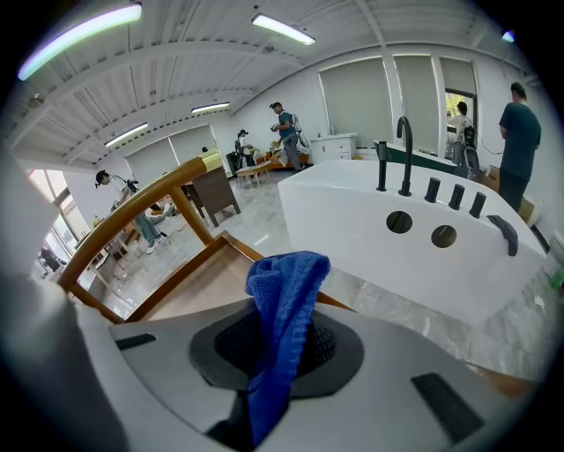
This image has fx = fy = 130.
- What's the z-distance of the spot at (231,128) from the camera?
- The camera is 4.39 meters from the spot at (231,128).
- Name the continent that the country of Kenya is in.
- Africa
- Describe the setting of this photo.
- It is a large, bright indoor room with white walls, a shiny grey floor and strip lights overhead.
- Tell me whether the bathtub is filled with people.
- No, there are no people in the bathtub.
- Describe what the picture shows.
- A wide fisheye view shows a blue cloth held at the front of a gripper, with a white bathtub with black fixtures, a wooden chair and several people in a large room beyond.
